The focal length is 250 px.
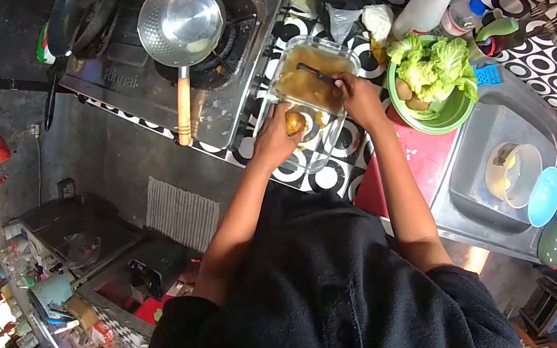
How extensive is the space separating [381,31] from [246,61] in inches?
12.38

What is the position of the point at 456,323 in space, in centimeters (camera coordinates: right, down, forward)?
(16.6, 15.1, 16.8)

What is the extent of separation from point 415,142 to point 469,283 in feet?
1.268

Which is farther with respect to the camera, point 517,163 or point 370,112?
point 517,163

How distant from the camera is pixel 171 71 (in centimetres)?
47.3

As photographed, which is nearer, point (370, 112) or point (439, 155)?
point (370, 112)

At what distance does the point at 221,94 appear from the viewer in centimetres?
47.6

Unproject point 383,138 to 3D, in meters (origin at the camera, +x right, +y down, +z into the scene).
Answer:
(0.185, -0.062, 0.417)

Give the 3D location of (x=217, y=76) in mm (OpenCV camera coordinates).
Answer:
(-125, -189, 464)

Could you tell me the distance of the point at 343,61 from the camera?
0.529m

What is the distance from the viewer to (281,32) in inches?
20.52

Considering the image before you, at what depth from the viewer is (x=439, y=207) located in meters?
0.558

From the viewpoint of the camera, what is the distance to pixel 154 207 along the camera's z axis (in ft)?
5.252

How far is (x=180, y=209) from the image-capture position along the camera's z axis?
1576 millimetres

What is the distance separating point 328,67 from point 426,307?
51.1 centimetres

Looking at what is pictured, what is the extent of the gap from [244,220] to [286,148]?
0.513 ft

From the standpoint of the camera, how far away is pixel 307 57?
53.0 centimetres

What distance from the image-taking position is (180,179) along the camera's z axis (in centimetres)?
152.9

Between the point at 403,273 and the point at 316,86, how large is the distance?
43.1cm

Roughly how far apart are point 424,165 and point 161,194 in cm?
155.3
